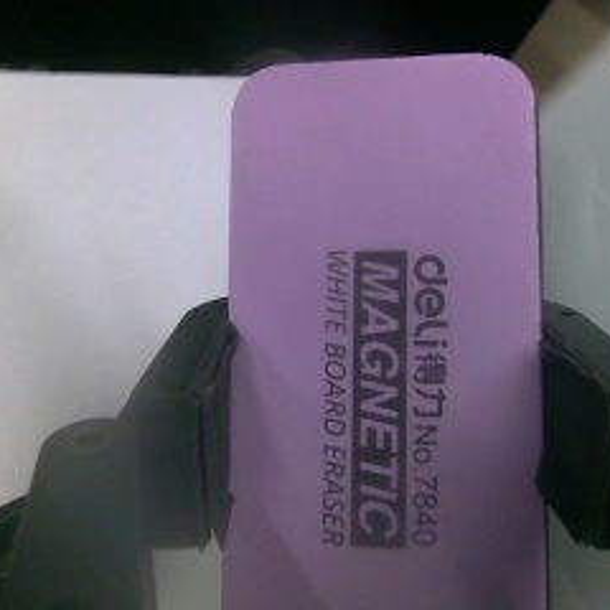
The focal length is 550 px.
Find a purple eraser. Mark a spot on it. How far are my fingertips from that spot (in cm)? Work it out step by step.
Where the fingertips would meet: at (370, 336), depth ≈ 11.2 cm
Purple eraser: at (390, 514), depth ≈ 8.6 cm
Ahead = object depth - fingertip depth = 8.6 - 11.2 = -2.6 cm
Right of the fingertips ≈ 0.1 cm
Down from the fingertips ≈ 2.6 cm
Total distance = sqrt(ahead^2 + right^2 + down^2) = sqrt((-2.6)^2 + 0.1^2 + 2.6^2) = 3.7 cm
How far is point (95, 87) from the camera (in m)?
0.359
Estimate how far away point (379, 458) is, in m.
0.087
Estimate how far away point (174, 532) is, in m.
0.075
